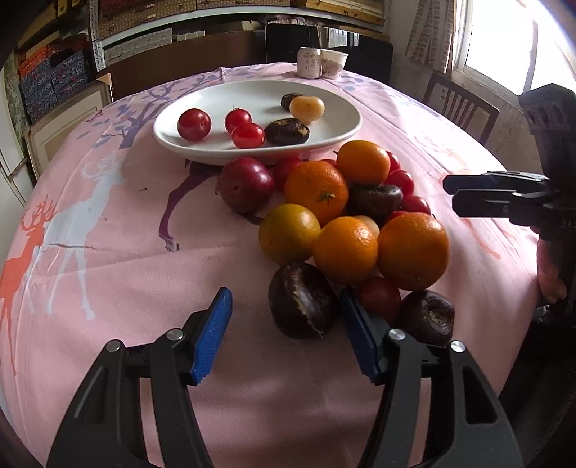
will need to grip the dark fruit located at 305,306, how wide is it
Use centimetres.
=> Somewhere near 3.3 centimetres.
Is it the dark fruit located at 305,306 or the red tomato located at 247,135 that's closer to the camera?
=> Going with the dark fruit.
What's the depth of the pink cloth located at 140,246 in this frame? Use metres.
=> Roughly 0.145 metres.
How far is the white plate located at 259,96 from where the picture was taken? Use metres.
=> Close to 0.309 metres.
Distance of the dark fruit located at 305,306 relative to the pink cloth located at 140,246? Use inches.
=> They're about 5.1 inches apart.
